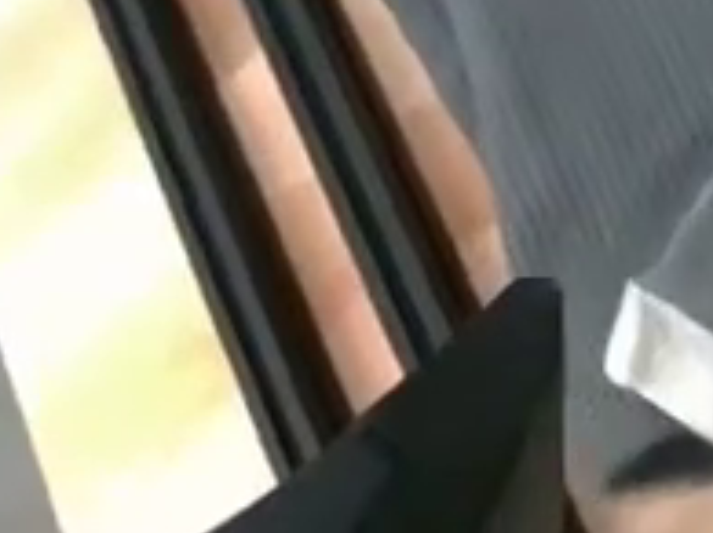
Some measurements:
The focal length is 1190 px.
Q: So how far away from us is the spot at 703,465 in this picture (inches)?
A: approx. 10.0 in
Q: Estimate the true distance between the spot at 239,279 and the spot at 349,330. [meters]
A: approx. 0.037 m
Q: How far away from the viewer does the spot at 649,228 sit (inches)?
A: approx. 10.1 in
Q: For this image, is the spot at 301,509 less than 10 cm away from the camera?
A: yes
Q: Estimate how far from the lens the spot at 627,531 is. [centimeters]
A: approx. 31.0 cm
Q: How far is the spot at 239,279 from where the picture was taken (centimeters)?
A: approx. 37.0 cm
